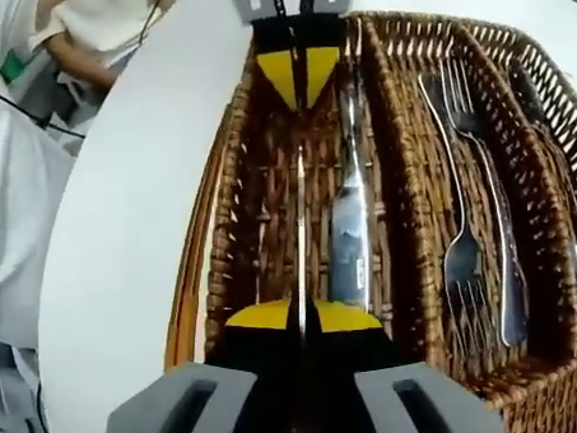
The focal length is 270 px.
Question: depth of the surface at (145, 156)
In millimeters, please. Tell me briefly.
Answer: From where the picture was taken, the surface at (145, 156) is about 290 millimeters away.

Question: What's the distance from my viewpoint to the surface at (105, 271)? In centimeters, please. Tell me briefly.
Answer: The camera is separated from the surface at (105, 271) by 20.8 centimeters.

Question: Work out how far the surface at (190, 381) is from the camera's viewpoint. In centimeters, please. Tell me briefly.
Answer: The distance between the lens and the surface at (190, 381) is 5.7 centimeters.

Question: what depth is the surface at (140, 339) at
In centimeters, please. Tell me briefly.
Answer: The range from the camera to the surface at (140, 339) is 18.0 centimeters.

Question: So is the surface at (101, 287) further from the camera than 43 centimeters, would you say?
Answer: Nope.

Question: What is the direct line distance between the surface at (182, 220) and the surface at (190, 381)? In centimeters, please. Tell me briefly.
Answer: A string stretched from the surface at (182, 220) to the surface at (190, 381) would measure 20.5 centimeters.

